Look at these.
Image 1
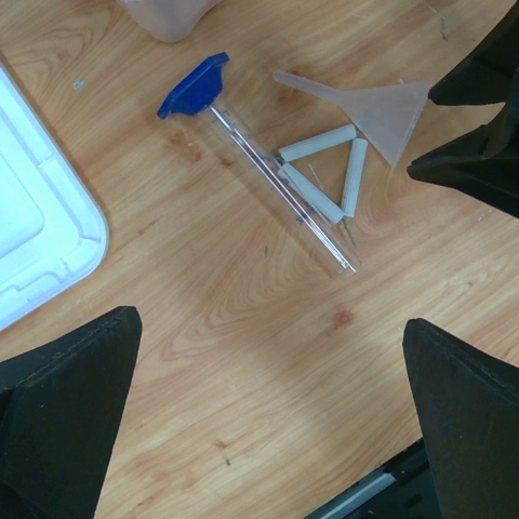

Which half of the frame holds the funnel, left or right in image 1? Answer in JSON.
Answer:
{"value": "right"}
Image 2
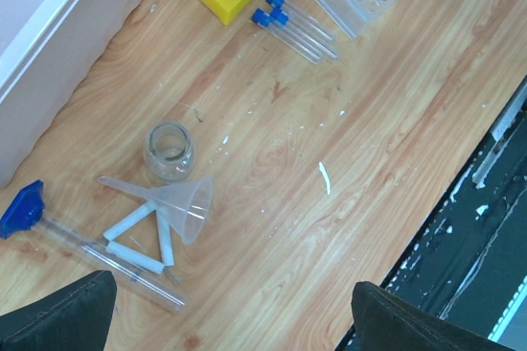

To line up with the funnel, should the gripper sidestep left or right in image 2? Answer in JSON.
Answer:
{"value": "left"}
